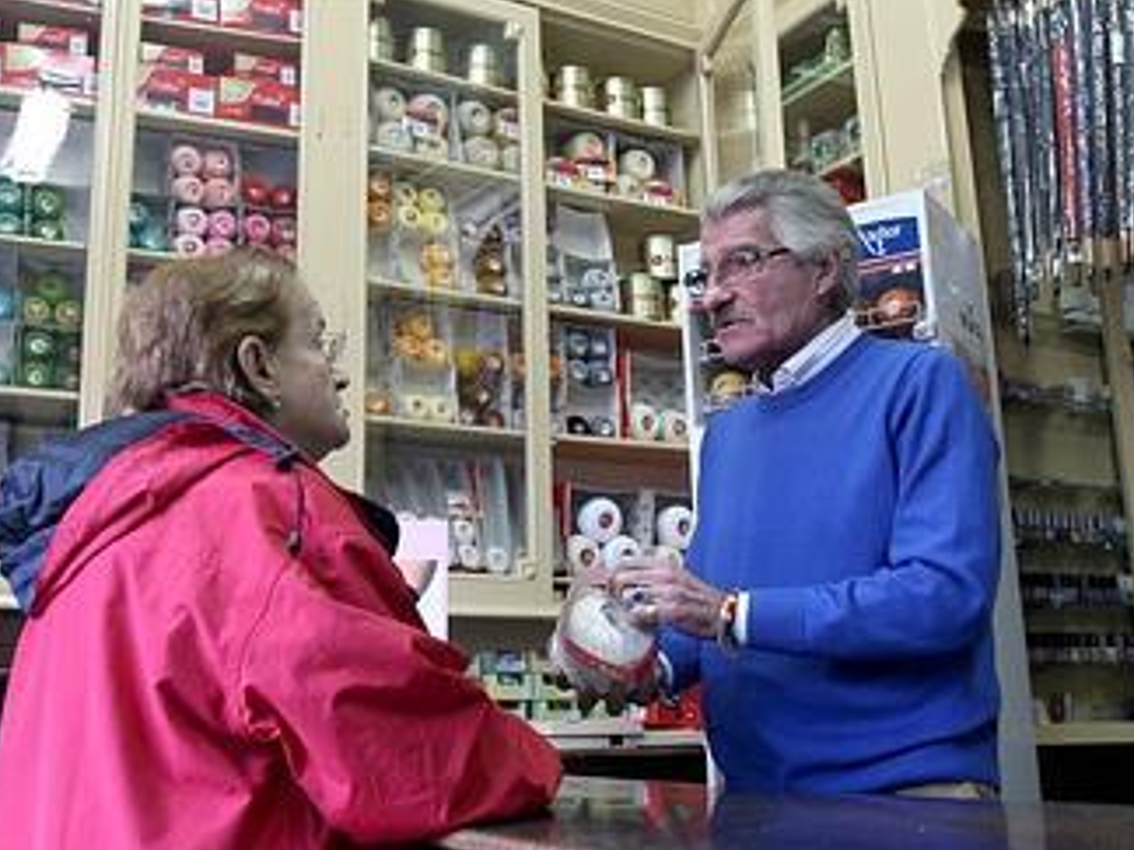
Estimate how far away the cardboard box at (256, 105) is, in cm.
279.5
